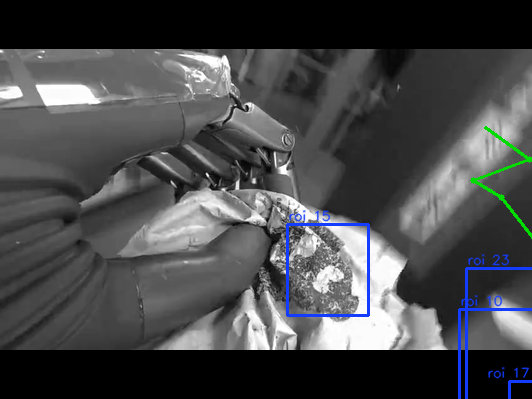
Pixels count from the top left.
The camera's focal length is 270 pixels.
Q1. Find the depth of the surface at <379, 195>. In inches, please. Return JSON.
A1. {"result_in": 8.8}

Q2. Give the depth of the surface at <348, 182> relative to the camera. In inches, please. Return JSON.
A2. {"result_in": 9.1}

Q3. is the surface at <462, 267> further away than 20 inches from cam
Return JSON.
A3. {"result": false}

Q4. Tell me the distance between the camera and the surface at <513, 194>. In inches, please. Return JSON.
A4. {"result_in": 7.4}

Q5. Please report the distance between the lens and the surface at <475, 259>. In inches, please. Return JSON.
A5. {"result_in": 8.3}

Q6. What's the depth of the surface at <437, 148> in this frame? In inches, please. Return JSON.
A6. {"result_in": 7.9}

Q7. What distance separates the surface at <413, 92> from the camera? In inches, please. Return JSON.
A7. {"result_in": 7.8}

